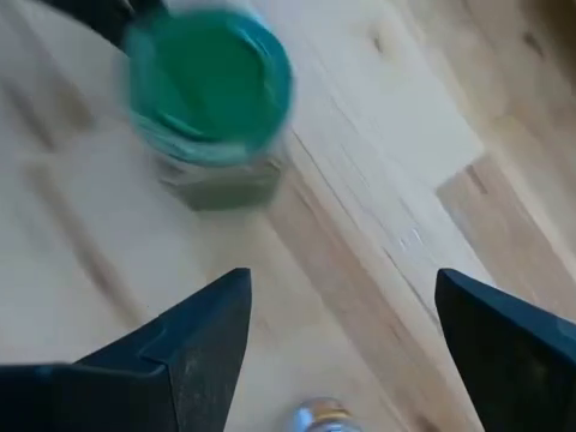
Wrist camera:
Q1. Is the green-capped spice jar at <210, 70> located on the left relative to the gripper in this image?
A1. yes

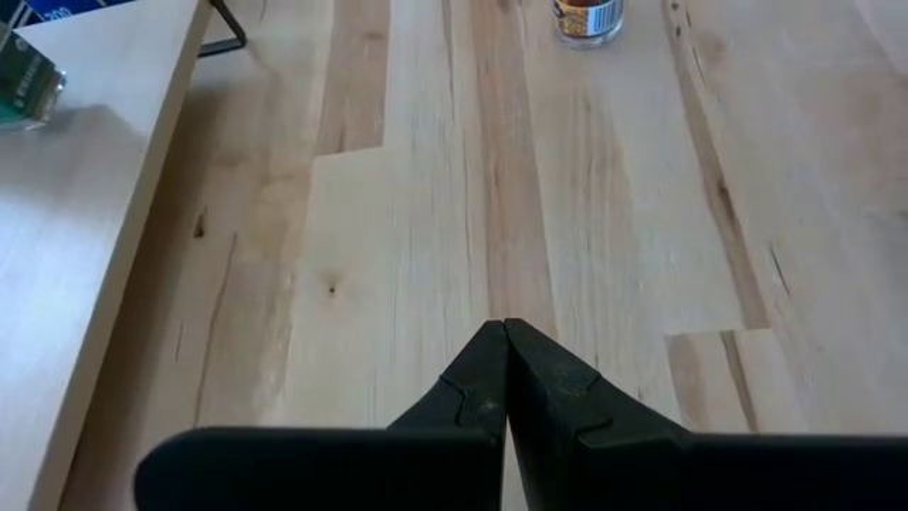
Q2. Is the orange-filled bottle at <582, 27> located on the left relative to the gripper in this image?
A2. no

